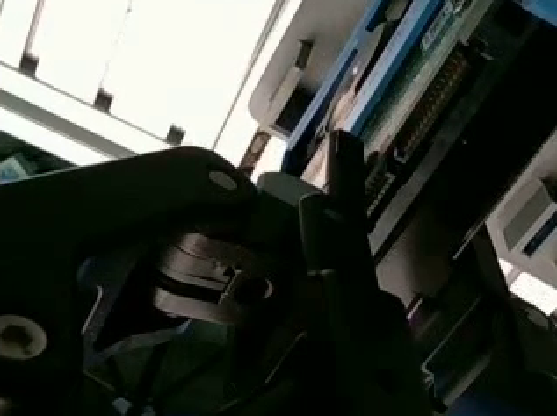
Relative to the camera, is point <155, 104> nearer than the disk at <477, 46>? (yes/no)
no
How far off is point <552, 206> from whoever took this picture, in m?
0.328 m.
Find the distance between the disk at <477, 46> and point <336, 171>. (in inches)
About 1.4 in.
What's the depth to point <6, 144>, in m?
It's about 1.342 m away.
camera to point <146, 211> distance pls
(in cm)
Approximately 10.0 cm.
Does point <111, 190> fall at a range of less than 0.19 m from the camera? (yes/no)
yes
